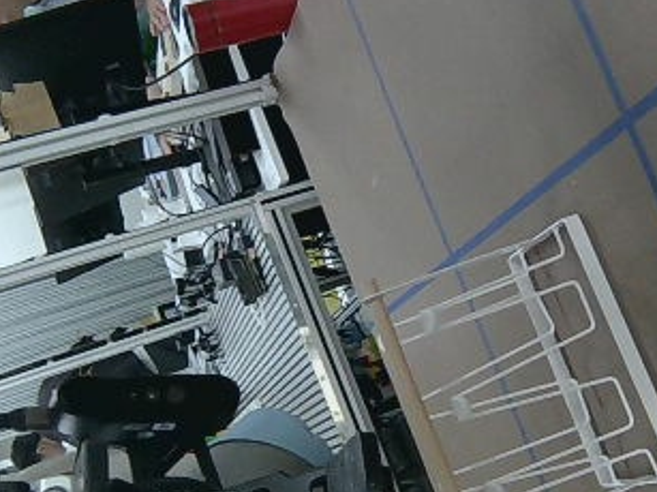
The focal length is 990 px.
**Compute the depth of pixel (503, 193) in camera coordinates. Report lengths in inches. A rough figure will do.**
About 36 inches.

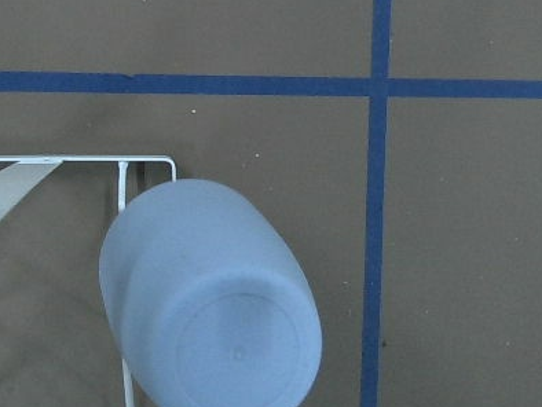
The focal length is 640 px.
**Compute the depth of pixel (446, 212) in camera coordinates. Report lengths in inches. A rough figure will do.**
About 15 inches.

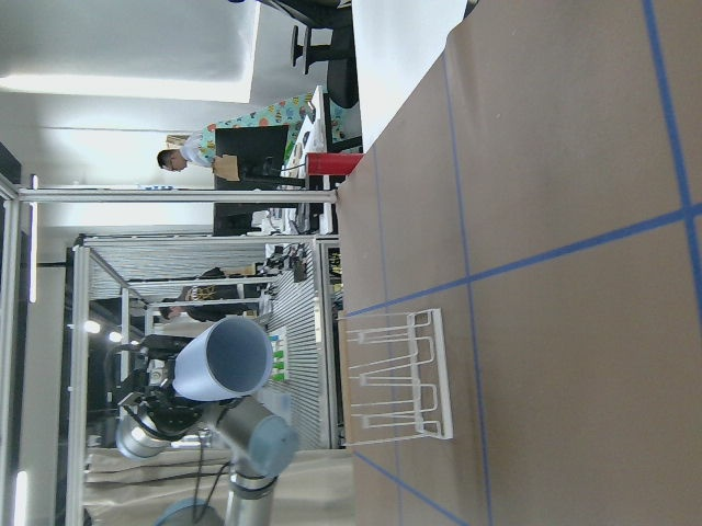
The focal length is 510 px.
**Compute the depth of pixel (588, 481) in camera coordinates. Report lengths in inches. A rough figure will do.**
About 22 inches.

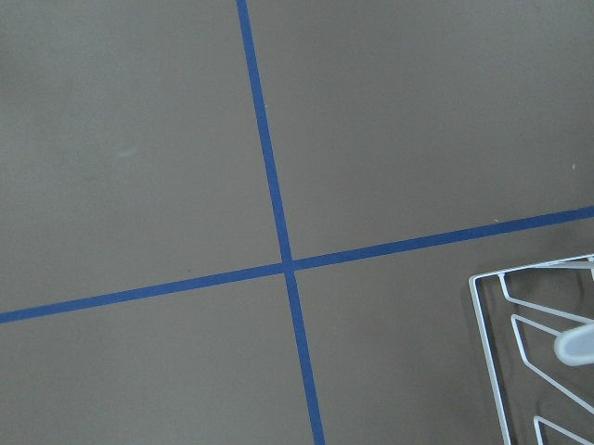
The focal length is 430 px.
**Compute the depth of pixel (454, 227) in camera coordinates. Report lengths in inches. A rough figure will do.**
About 16 inches.

